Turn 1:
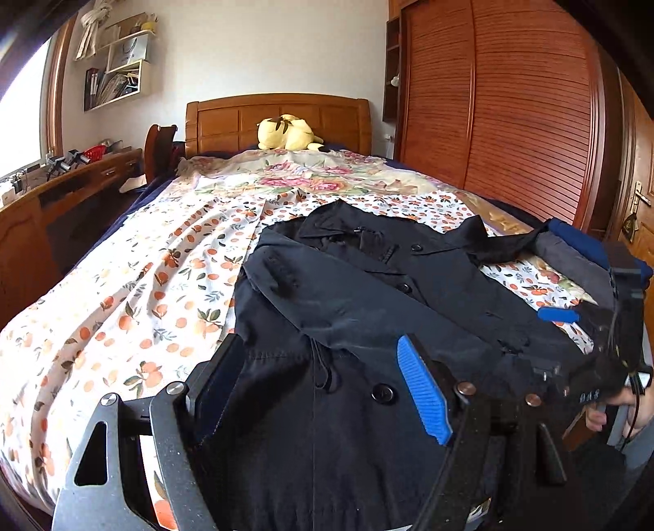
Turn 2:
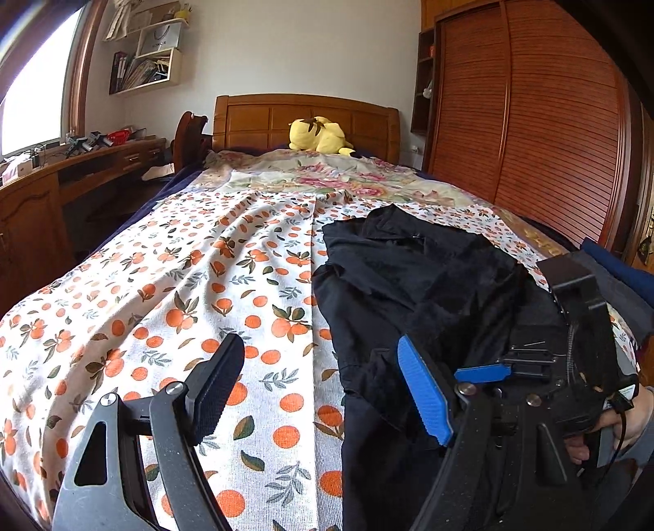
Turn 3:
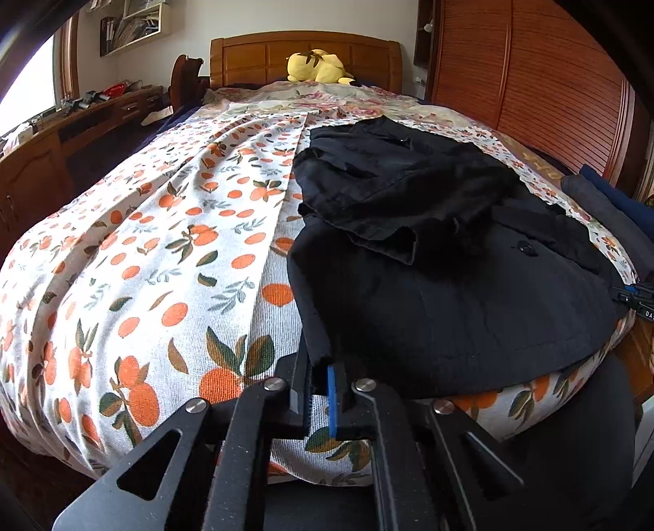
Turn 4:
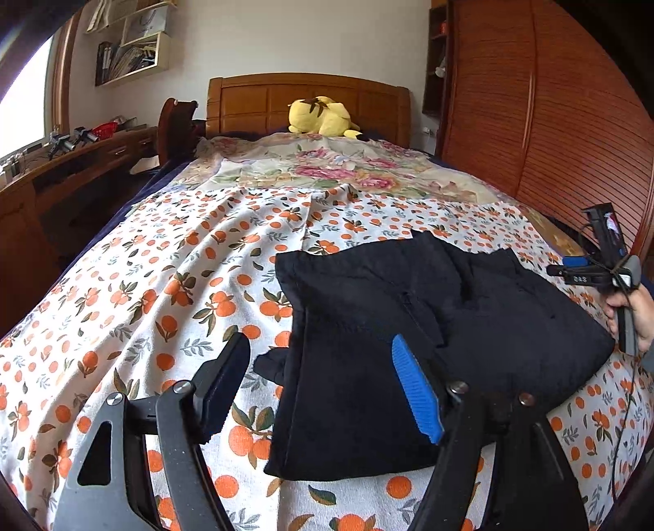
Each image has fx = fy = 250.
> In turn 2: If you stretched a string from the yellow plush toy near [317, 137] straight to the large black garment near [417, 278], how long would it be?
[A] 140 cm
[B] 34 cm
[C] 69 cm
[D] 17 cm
A
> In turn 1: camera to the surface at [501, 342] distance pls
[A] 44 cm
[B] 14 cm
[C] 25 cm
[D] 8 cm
C
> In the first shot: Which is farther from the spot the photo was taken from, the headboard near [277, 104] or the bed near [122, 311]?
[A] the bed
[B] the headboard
B
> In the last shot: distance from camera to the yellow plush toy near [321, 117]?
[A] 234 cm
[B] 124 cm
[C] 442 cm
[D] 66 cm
B
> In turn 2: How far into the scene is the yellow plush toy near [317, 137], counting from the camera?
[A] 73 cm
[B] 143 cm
B
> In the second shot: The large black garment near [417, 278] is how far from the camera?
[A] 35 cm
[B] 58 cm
A
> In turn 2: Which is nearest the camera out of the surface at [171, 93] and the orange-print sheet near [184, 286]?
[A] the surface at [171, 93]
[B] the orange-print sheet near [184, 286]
B
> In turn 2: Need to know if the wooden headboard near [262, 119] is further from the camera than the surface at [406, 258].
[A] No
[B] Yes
B
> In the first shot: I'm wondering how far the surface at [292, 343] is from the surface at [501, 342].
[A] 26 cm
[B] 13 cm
A
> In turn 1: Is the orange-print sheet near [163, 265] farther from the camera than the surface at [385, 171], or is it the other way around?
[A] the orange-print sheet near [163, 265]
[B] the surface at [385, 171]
B
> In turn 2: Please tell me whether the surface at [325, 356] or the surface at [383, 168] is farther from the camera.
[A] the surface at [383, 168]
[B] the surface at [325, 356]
A
